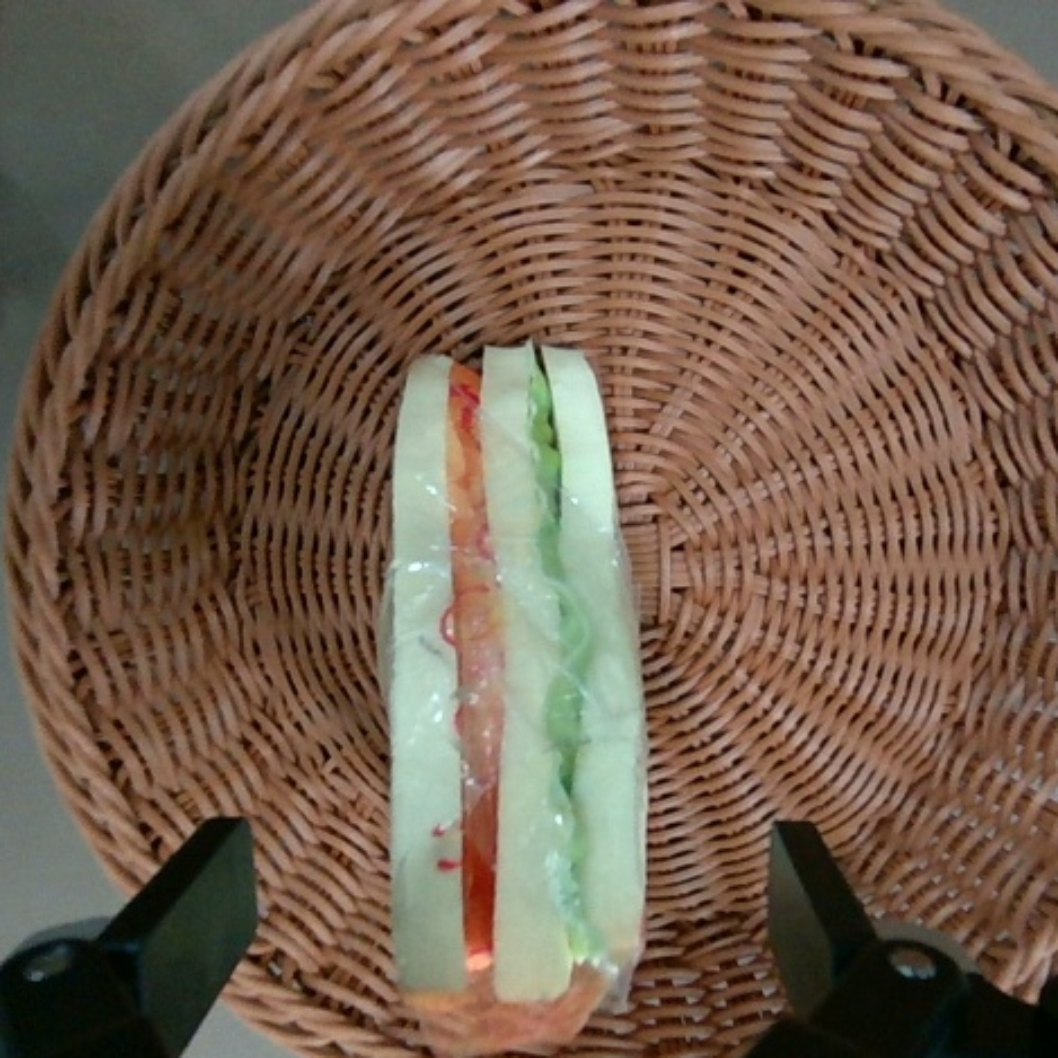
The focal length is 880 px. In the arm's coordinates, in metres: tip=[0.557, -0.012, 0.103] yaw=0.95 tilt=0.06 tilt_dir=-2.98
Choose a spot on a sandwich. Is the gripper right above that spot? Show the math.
Sandwich: pixel (510, 745)
Going straight down, the gripper lands at: (518, 833)
Gap right in the image ≈ -0.001 m
Gap up in the image ≈ 0.017 m
Image right, in the arm's axes = (cos(yaw), sin(yaw)) = (cos(0.95), sin(0.95)) = (0.582, 0.813)
Image up, in the arm's axes = (-sin(yaw), cos(yaw)) = (-0.813, 0.582)
Move = gap right × image right + gap up × image up = -0.001 × (0.582, 0.813) + 0.017 × (-0.813, 0.582) = (-0.014, 0.009) m
New position = tip + move = (0.557, -0.012) + (-0.014, 0.009) = (0.543, -0.003) m
Length of the move = √((-0.014)² + 0.009²) = 0.017 m
Lined up (within 0.02 m)? 0.017 < 0.02, so yes
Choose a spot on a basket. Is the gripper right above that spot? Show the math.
Basket: pixel (939, 452)
Going straight down, the gripper lands at: (518, 833)
Gap right in the image ≈ 0.107 m
Gap up in the image ≈ 0.069 m
Image right, in the arm's axes = (cos(yaw), sin(yaw)) = (cos(0.95), sin(0.95)) = (0.582, 0.813)
Image up, in the arm's axes = (-sin(yaw), cos(yaw)) = (-0.813, 0.582)
Move = gap right × image right + gap up × image up = 0.107 × (0.582, 0.813) + 0.069 × (-0.813, 0.582) = (0.006, 0.127) m
New position = tip + move = (0.557, -0.012) + (0.006, 0.127) = (0.563, 0.115) m
Length of the move = √(0.006² + 0.127²) = 0.127 m
Lined up (within 0.02 m)? 0.127 ≥ 0.02, so no
